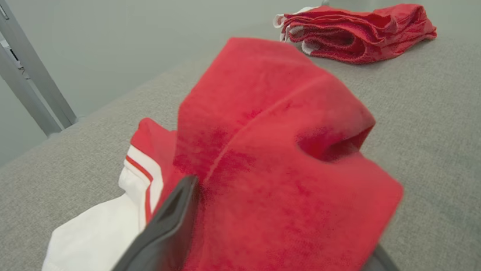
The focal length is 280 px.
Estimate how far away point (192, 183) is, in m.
0.091
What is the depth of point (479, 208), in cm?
19.7
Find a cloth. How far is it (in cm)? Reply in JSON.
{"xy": [356, 38], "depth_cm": 32.0}
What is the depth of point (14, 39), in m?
0.526
